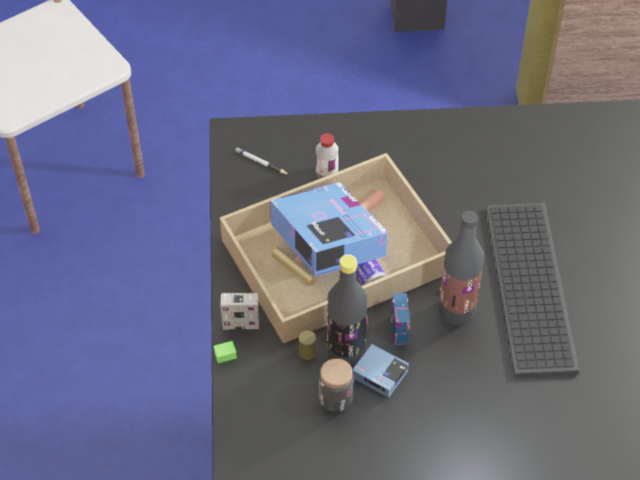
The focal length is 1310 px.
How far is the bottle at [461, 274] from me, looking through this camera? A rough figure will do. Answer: around 8 ft
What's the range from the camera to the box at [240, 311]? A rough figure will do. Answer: around 9 ft
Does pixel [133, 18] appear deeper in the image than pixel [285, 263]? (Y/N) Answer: Y
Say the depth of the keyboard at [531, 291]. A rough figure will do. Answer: around 9 ft
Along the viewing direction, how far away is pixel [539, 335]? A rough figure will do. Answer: around 9 ft
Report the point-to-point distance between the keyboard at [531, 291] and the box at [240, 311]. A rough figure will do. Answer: around 2 ft
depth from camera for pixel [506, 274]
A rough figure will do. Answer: around 9 ft
